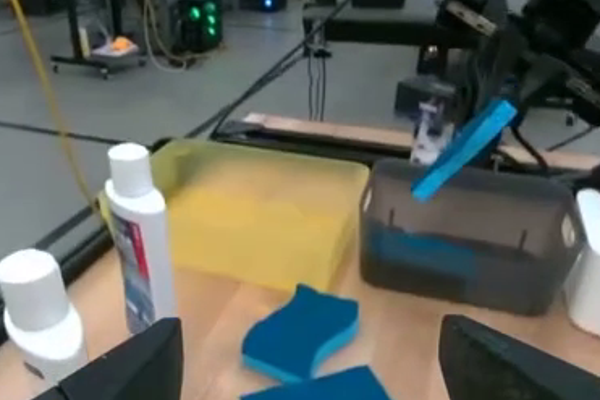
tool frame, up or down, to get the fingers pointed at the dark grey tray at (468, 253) Move the gripper down.
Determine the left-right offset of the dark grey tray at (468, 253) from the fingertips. 174 millimeters to the right.
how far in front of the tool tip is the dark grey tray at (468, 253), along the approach 339 millimeters ahead.
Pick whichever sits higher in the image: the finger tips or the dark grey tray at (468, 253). The dark grey tray at (468, 253) is higher in the image.
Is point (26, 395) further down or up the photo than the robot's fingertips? In the photo, point (26, 395) appears further down.
